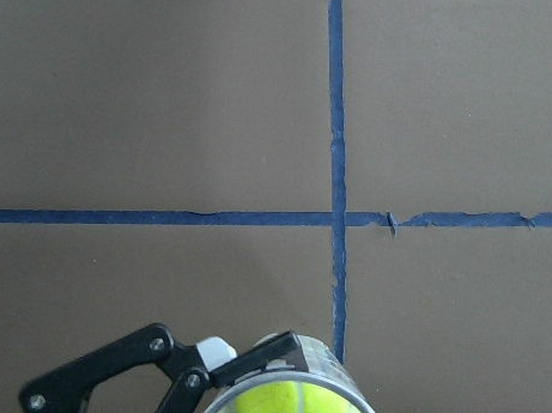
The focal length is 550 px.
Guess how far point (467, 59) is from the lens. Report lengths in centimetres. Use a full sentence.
From the viewpoint of this photo, point (467, 59) is 40 centimetres away.

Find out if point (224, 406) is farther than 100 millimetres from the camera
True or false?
True.

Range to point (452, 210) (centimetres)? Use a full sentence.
In this image, the depth of point (452, 210) is roughly 40 centimetres.

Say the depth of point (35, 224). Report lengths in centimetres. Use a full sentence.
Along the camera's viewing axis, point (35, 224) is 40 centimetres out.

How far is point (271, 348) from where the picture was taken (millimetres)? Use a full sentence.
Point (271, 348) has a depth from the camera of 215 millimetres.

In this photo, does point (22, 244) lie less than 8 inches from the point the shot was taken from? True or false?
False.

